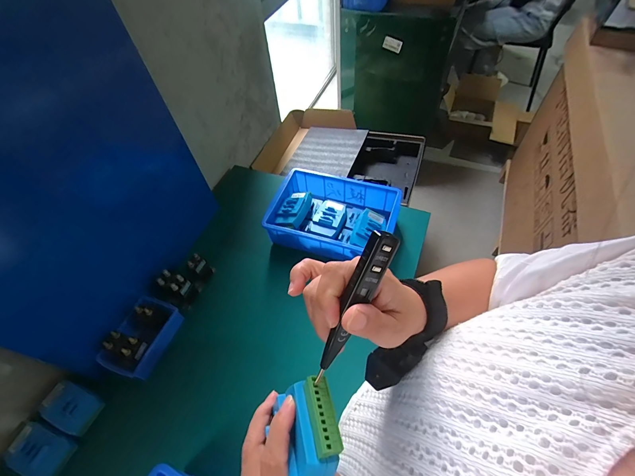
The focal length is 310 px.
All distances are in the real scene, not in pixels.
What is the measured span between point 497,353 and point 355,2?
5.443 feet

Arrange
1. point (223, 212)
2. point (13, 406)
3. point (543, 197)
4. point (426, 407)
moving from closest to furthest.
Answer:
1. point (426, 407)
2. point (13, 406)
3. point (223, 212)
4. point (543, 197)

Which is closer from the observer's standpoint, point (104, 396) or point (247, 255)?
point (104, 396)

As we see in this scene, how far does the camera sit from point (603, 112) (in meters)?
1.017

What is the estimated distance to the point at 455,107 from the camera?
2.509 meters

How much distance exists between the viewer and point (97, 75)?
0.743 meters

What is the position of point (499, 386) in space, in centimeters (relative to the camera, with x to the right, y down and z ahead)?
(12.2, 10.0, 21.1)

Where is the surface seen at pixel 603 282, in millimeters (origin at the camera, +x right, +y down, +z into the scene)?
(200, 31, 219)

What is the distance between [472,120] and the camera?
2241 mm

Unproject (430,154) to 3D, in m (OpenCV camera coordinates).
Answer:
(0.763, -0.568, 2.123)

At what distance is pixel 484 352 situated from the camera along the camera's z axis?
0.235m

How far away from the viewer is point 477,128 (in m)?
2.178

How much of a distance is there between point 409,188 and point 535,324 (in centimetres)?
91.3

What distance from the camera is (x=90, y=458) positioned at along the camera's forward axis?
555 millimetres

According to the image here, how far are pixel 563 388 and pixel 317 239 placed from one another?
0.546 meters

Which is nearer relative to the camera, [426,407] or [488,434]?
[488,434]

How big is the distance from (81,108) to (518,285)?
1049 mm

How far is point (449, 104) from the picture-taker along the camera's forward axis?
2.463 m

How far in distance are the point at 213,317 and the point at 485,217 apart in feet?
5.845

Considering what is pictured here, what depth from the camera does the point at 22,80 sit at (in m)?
0.764

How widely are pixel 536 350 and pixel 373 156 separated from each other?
110.2 centimetres

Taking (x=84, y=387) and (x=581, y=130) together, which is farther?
(x=581, y=130)

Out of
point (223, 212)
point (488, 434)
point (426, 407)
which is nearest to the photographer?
point (488, 434)
